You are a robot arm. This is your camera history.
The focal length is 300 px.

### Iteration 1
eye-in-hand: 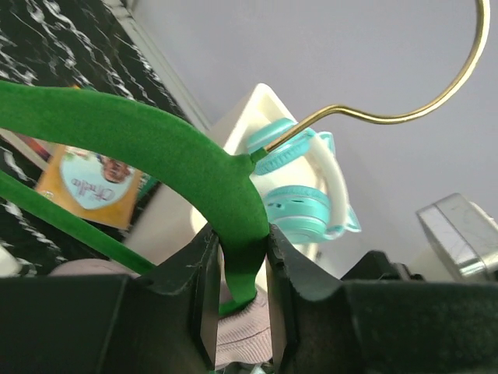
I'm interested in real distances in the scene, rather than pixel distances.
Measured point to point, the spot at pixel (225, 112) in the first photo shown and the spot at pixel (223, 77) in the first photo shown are 8.5 cm apart.

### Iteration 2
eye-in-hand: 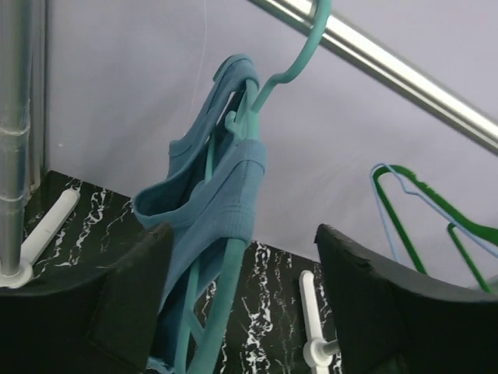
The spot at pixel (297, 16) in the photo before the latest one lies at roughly 57.3 cm from the camera.
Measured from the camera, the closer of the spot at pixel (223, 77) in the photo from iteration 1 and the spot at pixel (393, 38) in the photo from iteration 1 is the spot at pixel (393, 38) in the photo from iteration 1.
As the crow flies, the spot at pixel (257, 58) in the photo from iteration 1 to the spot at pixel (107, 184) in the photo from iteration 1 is 41.2 cm.
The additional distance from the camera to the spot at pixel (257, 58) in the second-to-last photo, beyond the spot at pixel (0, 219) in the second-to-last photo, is 23.7 cm.
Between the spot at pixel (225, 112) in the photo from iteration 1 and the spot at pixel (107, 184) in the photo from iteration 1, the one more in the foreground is the spot at pixel (107, 184) in the photo from iteration 1.
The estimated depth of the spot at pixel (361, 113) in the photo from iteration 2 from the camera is 49.4 cm.
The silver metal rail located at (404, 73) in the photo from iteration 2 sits 20.0 cm from the camera.
